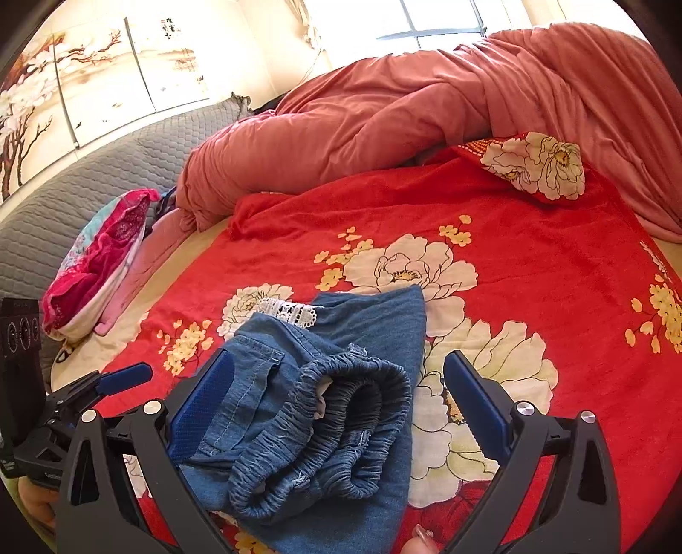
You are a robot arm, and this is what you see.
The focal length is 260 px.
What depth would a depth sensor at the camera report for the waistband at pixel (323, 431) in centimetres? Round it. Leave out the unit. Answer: 13
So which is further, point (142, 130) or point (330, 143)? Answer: point (142, 130)
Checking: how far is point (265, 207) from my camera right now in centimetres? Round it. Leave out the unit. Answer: 53
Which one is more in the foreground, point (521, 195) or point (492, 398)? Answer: point (492, 398)
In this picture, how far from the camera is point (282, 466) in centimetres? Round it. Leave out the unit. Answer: 10
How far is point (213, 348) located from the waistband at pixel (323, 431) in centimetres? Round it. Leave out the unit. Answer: 21
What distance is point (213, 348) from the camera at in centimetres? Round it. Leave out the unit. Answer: 28
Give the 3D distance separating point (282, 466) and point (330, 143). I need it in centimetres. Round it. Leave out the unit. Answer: 50
